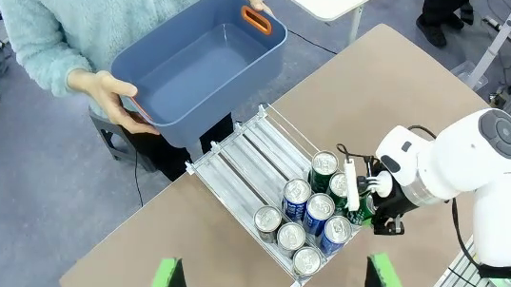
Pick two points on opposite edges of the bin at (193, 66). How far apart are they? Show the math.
Actual size ~ 29.6 cm
Opposite edges: (141, 110), (265, 13)
Size in the image = sqrt((265 - 141)**2 + (110 - 13)**2) = 157 px
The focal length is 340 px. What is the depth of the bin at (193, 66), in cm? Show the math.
Depth = focal length * actual size / size in the image = 340 * 29.6 / 157 = 64.1 cm
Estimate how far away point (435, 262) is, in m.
0.705
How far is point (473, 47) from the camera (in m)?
2.195
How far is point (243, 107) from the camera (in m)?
1.944
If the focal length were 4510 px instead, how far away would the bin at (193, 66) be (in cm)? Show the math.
Depth = focal length * actual size / size in the image = 4510 * 29.6 / 157 = 850.3 cm
